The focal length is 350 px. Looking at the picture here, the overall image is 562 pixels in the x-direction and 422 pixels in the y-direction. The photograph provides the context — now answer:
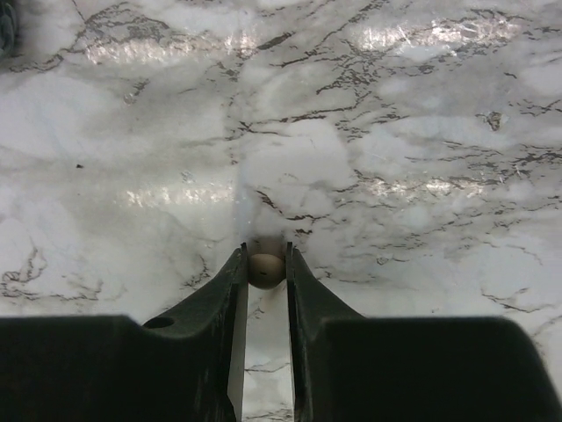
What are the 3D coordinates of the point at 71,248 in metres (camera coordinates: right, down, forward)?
(-0.096, 0.016, 0.155)

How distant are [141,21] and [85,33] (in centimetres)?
2.1

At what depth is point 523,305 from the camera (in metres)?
0.16

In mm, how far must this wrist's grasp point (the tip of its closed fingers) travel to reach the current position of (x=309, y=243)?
19

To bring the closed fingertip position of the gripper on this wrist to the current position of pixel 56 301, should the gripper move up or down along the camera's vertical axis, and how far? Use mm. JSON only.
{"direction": "down", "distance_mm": 24}

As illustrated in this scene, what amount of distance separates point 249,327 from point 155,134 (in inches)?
3.67

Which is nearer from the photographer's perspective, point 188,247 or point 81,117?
point 81,117

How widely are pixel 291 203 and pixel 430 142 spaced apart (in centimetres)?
5.9

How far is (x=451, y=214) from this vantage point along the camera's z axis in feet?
0.47

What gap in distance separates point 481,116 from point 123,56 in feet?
0.44

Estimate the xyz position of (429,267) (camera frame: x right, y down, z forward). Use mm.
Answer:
(65, 24, 152)

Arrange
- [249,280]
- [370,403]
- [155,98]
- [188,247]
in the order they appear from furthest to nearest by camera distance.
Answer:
[188,247]
[155,98]
[249,280]
[370,403]

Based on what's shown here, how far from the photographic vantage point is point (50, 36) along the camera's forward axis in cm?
12.2

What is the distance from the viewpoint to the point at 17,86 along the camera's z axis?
0.13 metres

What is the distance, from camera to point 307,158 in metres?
0.14

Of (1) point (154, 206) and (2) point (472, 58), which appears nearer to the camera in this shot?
(2) point (472, 58)

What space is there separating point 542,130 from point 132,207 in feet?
0.54

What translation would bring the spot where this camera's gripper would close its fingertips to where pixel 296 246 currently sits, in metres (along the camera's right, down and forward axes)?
(0.012, -0.005, 0.002)

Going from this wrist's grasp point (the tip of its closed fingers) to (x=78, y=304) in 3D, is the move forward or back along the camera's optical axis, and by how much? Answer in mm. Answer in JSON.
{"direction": "forward", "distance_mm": 19}

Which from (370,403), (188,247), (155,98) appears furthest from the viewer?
(188,247)

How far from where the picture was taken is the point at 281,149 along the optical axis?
0.14 m

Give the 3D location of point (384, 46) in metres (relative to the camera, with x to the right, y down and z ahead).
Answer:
(0.035, -0.058, 0.119)

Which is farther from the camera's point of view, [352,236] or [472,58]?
[352,236]

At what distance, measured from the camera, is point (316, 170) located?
13.7cm

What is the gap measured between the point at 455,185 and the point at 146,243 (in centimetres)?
13.3

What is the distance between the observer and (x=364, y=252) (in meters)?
0.15

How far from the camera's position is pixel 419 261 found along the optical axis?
0.15 metres
